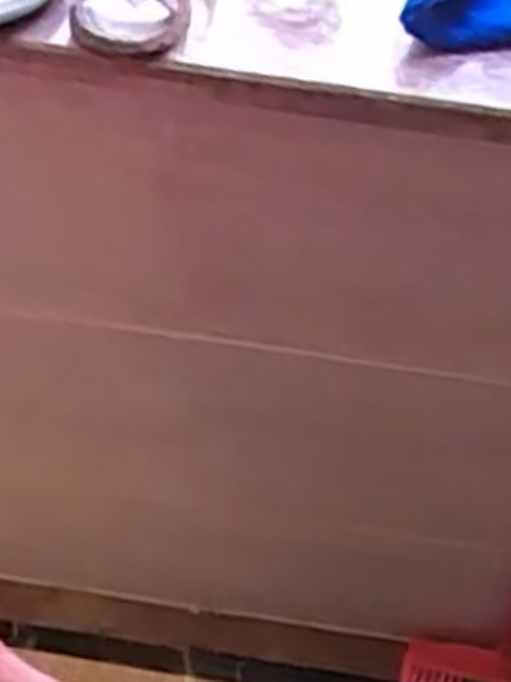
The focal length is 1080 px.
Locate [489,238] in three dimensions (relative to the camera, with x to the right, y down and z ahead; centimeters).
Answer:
(18.3, -8.0, 83.3)

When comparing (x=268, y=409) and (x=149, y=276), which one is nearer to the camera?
(x=149, y=276)

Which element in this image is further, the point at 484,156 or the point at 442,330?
the point at 442,330

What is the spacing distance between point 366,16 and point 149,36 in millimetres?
172

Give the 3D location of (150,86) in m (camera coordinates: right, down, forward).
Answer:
(-0.073, -0.181, 0.788)

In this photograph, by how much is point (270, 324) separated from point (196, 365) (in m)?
0.105

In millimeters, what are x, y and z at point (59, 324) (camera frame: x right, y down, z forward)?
(-184, -15, 1052)

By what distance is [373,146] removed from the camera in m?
0.787

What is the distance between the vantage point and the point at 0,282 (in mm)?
1025

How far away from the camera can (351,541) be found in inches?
48.52

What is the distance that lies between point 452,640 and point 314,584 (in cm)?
19.3

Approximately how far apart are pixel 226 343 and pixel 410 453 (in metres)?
0.231

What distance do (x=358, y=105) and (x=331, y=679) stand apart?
2.840ft

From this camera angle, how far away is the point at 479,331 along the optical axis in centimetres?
93.0

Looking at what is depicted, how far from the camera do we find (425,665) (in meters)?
1.348

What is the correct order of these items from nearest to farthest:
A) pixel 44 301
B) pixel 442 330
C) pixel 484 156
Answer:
pixel 484 156
pixel 442 330
pixel 44 301

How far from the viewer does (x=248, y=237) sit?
907mm

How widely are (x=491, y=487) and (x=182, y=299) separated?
0.390 m

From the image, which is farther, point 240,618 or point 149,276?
point 240,618

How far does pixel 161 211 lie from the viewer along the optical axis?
2.990 feet

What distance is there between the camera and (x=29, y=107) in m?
0.837

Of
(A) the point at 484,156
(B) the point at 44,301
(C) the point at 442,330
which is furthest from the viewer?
(B) the point at 44,301

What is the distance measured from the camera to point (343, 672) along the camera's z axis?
54.41 inches
